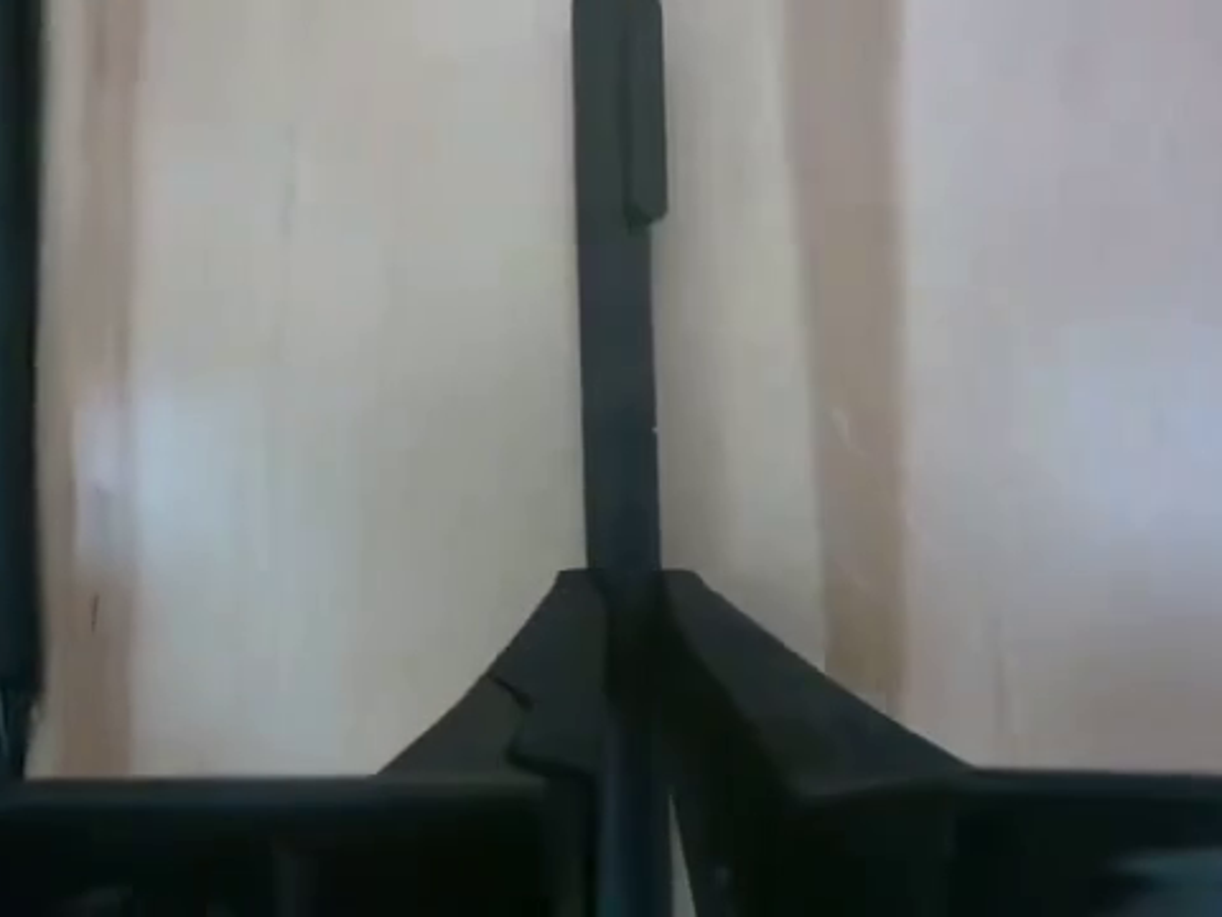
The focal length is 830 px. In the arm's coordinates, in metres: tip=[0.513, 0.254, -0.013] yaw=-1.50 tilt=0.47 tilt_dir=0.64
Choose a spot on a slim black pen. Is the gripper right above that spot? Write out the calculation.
Slim black pen: pixel (614, 332)
Spot straight below the gripper: (622, 604)
Offset right in the picture ≈ 0.000 m
Offset up in the picture ≈ 0.035 m
Picture right, in the arm's axes = (cos(yaw), sin(yaw)) = (cos(-1.50), sin(-1.50)) = (0.071, -0.997)
Picture up, in the arm's axes = (-sin(yaw), cos(yaw)) = (0.997, 0.071)
Move = offset right × picture right + offset up × picture up = 0.000 × (0.071, -0.997) + 0.035 × (0.997, 0.071) = (0.035, 0.002) m
New position = tip + move = (0.513, 0.254) + (0.035, 0.002) = (0.548, 0.256) m
Length of the move = √(0.035² + 0.002²) = 0.035 m
Lined up (within 0.02 m)? 0.035 ≥ 0.02, so no
